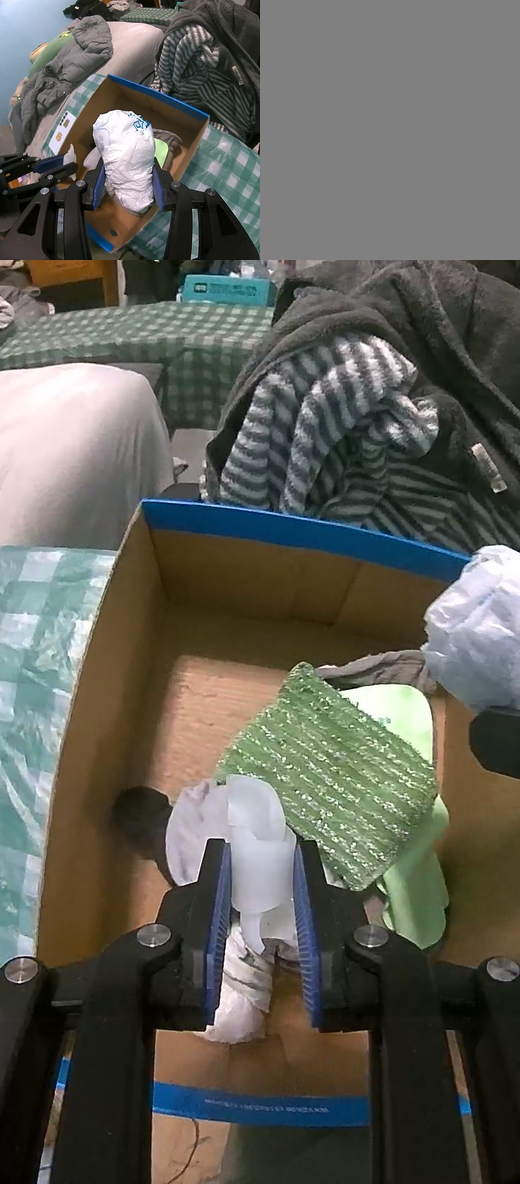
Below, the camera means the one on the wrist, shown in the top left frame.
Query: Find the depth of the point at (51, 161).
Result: 14.1 centimeters
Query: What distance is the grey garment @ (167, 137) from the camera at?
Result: 22.4 centimeters
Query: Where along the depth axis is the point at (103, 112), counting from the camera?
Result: 30.3 centimeters
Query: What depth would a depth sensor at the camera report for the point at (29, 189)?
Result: 8.3 centimeters
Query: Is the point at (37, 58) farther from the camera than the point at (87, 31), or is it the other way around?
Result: The point at (37, 58)
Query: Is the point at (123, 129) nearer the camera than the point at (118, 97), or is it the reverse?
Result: The point at (123, 129)
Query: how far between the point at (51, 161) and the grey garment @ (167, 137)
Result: 19.8 centimeters
